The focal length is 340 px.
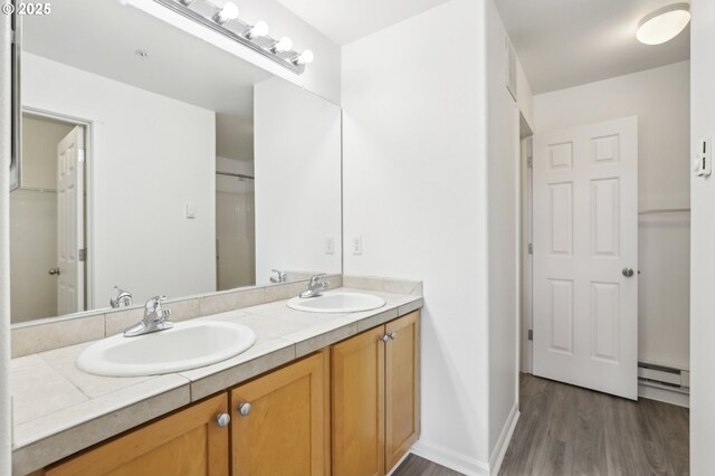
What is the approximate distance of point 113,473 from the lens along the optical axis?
26.5 inches

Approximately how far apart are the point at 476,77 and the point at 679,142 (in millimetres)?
1866

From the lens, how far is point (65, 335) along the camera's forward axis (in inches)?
40.6

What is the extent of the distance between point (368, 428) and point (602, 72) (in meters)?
2.90

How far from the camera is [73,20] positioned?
3.55ft

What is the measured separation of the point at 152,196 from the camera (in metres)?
1.30

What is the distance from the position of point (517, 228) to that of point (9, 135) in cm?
236

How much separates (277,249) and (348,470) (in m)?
1.06

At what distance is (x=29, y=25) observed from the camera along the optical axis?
38.9 inches

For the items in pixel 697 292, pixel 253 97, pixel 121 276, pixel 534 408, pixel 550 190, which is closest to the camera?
pixel 697 292

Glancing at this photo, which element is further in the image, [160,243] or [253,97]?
[253,97]

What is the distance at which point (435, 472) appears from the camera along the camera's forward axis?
5.58 ft

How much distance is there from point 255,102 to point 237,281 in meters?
0.87

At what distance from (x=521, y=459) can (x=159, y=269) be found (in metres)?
2.00

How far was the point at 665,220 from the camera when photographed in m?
2.46

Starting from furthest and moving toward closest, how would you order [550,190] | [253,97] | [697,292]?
1. [550,190]
2. [253,97]
3. [697,292]

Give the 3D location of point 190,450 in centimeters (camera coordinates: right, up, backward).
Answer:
(-39, -49, -79)

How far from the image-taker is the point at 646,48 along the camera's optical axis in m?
2.21

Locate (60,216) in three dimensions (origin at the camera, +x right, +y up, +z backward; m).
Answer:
(-0.93, 0.07, -1.07)

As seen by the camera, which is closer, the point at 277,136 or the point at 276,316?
the point at 276,316

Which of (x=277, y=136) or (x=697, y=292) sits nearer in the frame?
(x=697, y=292)

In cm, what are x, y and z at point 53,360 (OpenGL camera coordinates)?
(-82, -33, -91)

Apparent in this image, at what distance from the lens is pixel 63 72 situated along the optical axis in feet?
3.48
